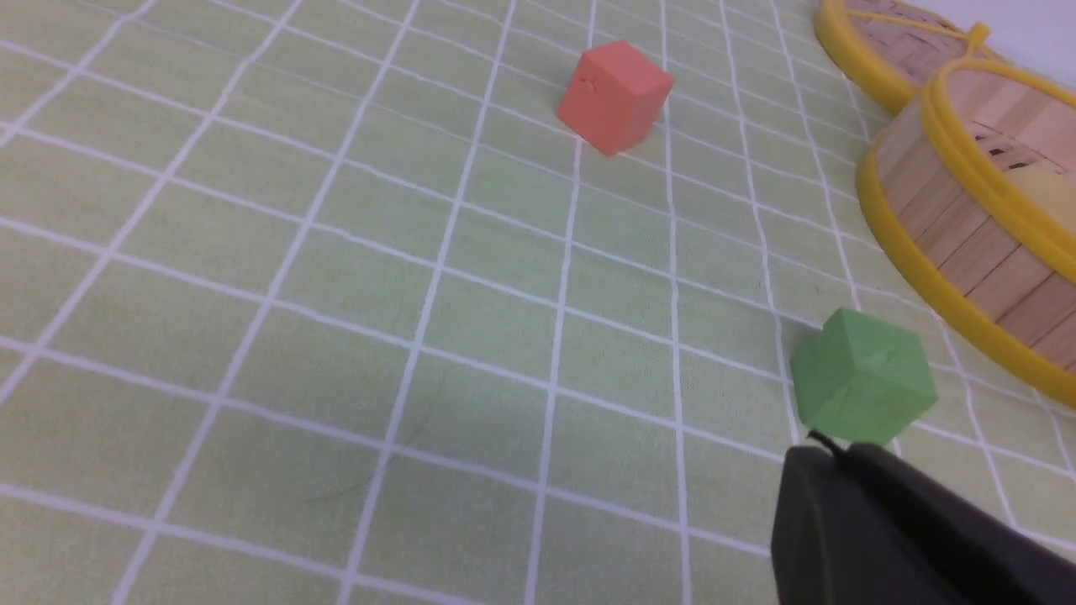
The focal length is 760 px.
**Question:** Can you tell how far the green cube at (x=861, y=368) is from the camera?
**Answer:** approx. 27.2 centimetres

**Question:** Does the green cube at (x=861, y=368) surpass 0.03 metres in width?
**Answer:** yes

